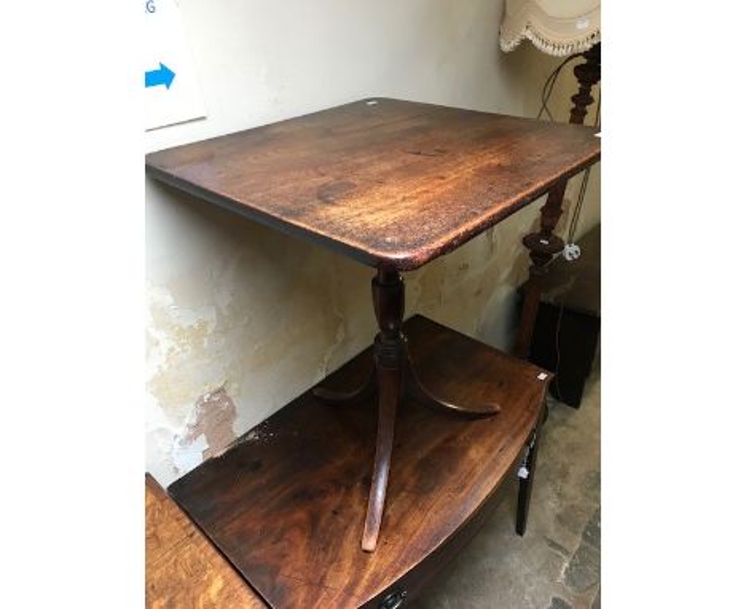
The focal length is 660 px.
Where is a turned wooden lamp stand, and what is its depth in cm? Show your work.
Pixel: (553, 212)
Opposite edges: (518, 356), (598, 43)
Size in pixels = √((598 - 518)² + (356 - 43)²) = 323 px
Actual size ≈ 95.0 cm
Distance from the camera = focal length · actual size / size in pixels = 660 · 95.0 / 323 = 194.1 cm
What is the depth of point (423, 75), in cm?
174.4
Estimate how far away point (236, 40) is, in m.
1.31
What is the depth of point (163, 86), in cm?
123.3
